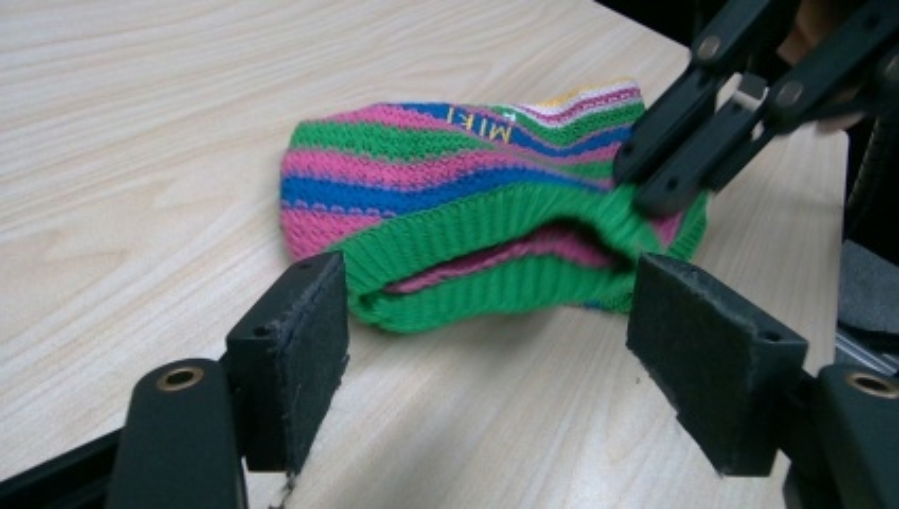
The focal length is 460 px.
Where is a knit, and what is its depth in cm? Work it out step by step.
Position in the image: (467, 202)
Edges: (283, 228), (632, 196)
Size in pixels = √((632 − 283)² + (228 − 196)²) = 350 px
Physical size ≈ 11.7 cm
Depth = focal length × physical size / size in pixels = 460 × 11.7 / 350 = 15.4 cm
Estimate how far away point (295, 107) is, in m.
0.228
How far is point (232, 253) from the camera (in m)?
0.166
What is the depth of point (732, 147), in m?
0.128
